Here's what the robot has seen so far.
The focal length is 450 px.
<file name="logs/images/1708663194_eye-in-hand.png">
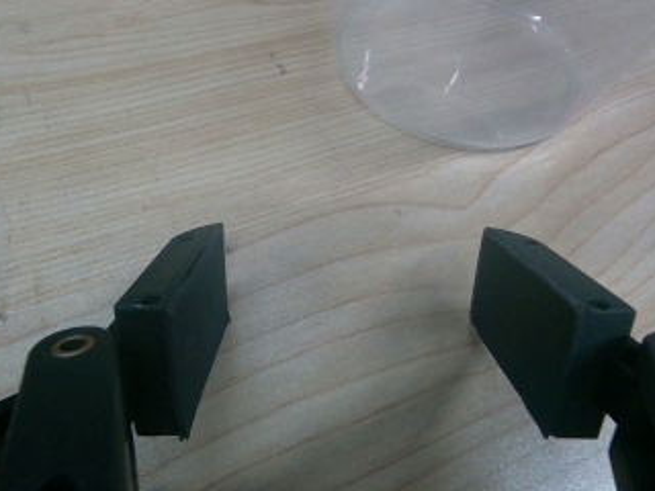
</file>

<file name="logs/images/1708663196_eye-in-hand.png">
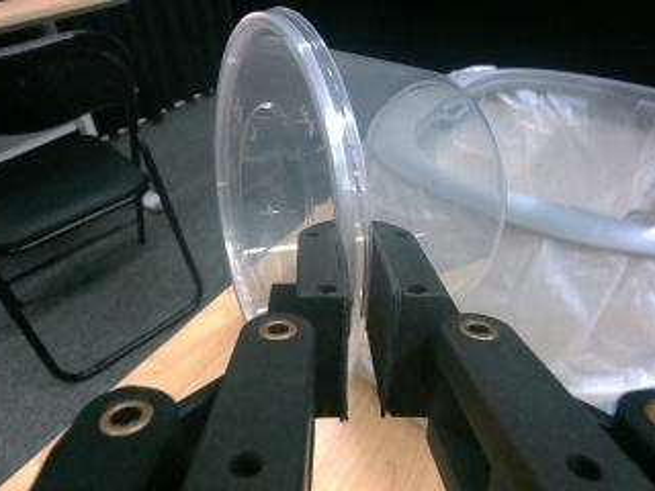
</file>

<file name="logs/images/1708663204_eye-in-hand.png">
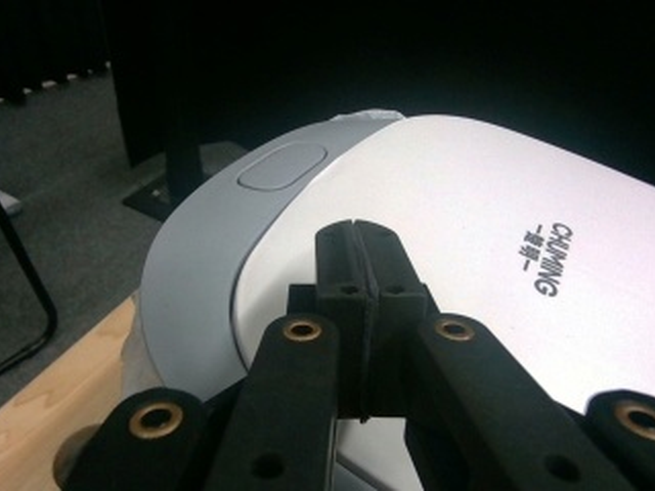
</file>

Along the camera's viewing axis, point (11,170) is 152.7 cm out.
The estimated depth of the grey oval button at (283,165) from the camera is 16.5 cm.
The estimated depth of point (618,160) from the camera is 100.1 cm.
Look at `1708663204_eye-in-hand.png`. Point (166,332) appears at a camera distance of 10.9 cm.
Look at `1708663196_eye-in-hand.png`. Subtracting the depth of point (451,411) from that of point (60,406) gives 98.8 cm.
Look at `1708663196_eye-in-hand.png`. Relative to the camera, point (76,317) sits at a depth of 127.5 cm.
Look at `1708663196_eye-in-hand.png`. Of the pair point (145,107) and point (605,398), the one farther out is point (145,107).
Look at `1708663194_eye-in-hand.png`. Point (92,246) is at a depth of 11.4 cm.
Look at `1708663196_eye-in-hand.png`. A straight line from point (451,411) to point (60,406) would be 125.2 cm long.
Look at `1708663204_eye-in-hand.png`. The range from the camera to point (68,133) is 175.9 cm.
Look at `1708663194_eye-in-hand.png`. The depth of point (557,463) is 9.9 cm.
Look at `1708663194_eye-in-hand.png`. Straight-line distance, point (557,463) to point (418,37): 14.2 cm.
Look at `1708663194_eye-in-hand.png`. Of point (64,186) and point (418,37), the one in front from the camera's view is point (64,186).
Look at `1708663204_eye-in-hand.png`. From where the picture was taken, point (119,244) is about 133.2 cm away.
